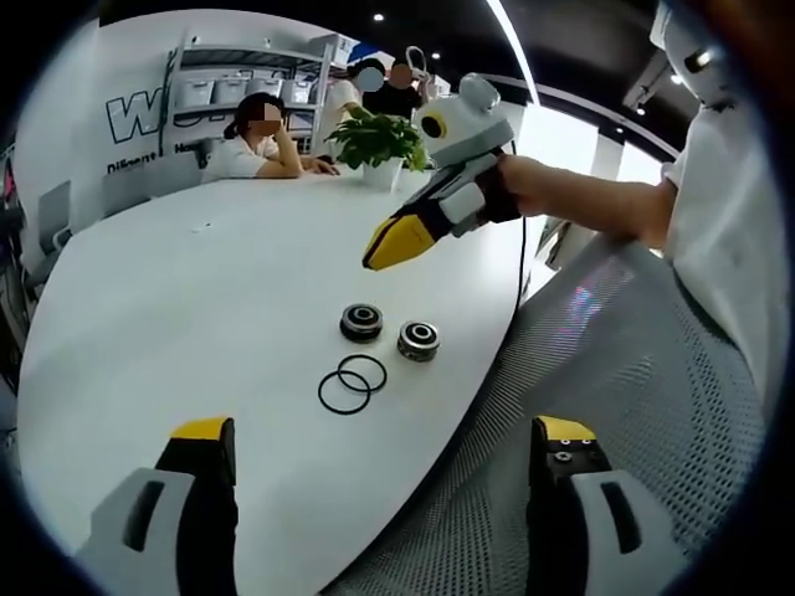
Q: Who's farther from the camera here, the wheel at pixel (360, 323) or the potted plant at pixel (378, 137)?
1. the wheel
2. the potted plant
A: 2.
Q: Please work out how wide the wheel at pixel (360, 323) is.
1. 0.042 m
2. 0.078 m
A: 1.
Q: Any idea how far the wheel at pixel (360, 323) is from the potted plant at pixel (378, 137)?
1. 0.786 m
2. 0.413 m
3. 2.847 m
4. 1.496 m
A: 1.
